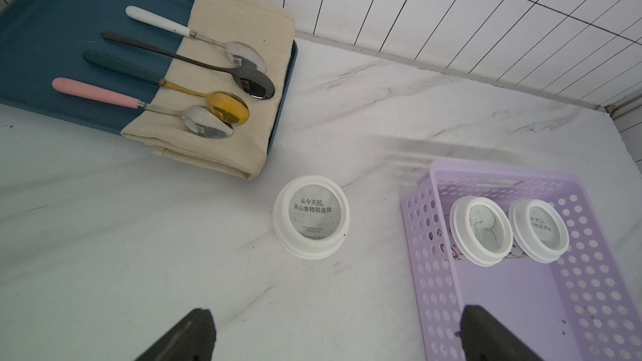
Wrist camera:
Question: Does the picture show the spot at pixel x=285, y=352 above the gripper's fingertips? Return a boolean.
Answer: False.

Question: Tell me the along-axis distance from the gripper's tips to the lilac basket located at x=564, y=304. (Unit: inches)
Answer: In the gripper's forward direction, the gap from the tips to the lilac basket located at x=564, y=304 measures 7.3 in.

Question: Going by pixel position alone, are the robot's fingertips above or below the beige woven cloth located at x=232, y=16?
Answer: In the photo, the robot's fingertips are below the beige woven cloth located at x=232, y=16.

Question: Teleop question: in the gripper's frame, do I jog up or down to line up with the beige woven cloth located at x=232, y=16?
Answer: For pointing at the beige woven cloth located at x=232, y=16, the required vertical shift in the tool frame is up.

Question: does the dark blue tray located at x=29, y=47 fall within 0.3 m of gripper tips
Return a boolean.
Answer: false

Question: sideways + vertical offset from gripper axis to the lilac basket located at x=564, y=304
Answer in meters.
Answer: To line the gripper up with the lilac basket located at x=564, y=304 in its own frame, it should move 0.332 m to the right and 0.238 m down.

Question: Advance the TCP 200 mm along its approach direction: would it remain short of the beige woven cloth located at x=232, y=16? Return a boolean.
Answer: true

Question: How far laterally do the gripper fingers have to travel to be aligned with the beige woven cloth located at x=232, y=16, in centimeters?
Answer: Measured sideways from the fingers, the position of the beige woven cloth located at x=232, y=16 is 13.2 cm to the left.

